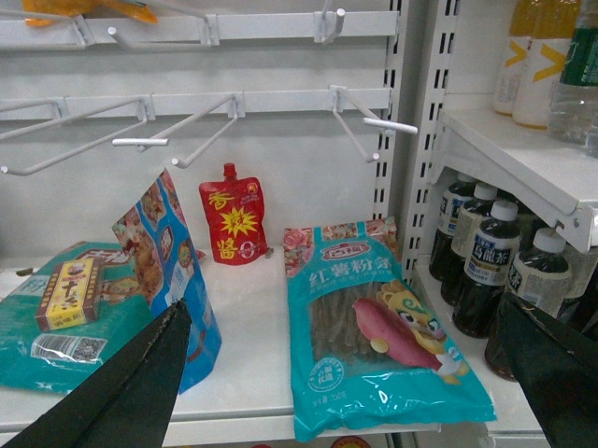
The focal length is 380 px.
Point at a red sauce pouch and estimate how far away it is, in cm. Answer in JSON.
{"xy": [234, 225], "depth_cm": 62.2}
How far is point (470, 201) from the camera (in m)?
0.571
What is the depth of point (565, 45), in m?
0.420
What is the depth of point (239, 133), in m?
0.599
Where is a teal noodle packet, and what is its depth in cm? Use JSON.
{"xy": [374, 346], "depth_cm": 42.4}
